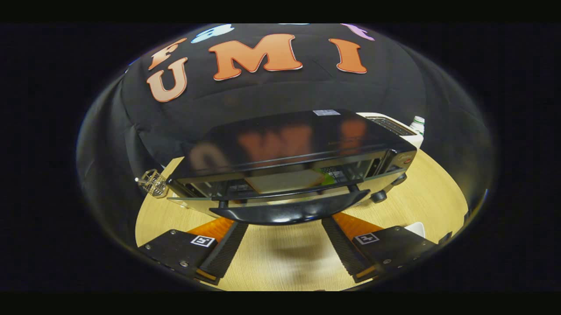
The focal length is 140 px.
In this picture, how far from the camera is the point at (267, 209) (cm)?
10 centimeters

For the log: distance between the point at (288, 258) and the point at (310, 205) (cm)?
20 centimeters

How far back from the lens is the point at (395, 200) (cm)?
27 centimeters

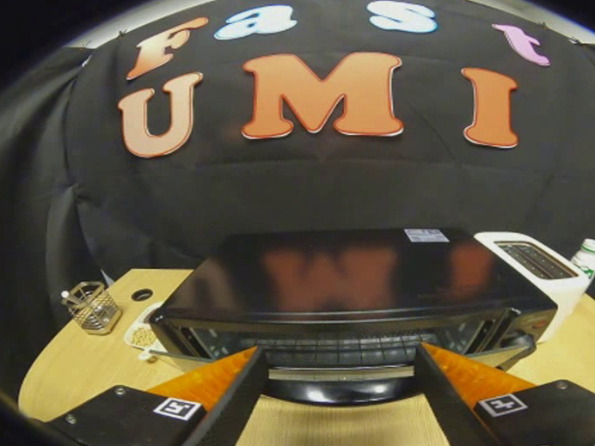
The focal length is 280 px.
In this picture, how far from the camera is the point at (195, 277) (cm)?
29 centimeters

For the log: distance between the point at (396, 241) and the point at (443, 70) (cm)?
47 centimeters

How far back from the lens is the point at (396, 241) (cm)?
36 centimeters

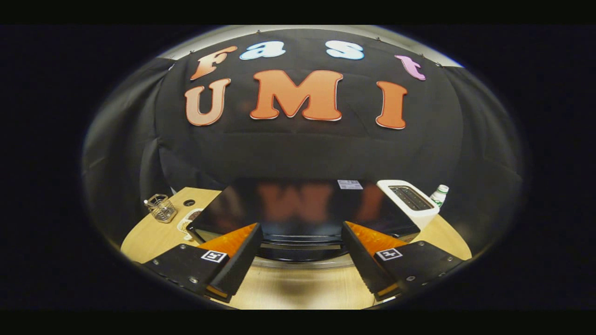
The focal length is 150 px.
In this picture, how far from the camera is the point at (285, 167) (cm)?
58 centimeters

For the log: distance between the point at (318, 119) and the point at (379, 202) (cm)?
39 centimeters

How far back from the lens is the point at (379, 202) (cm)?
27 centimeters

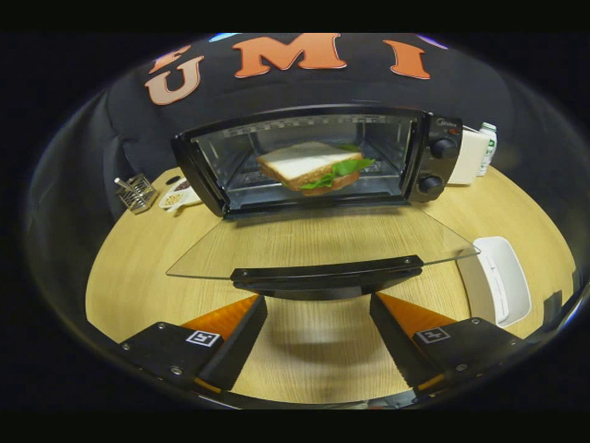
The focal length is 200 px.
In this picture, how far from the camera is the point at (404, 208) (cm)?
30 centimeters

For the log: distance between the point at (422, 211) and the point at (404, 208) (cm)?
4 centimeters

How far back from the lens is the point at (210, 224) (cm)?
35 centimeters

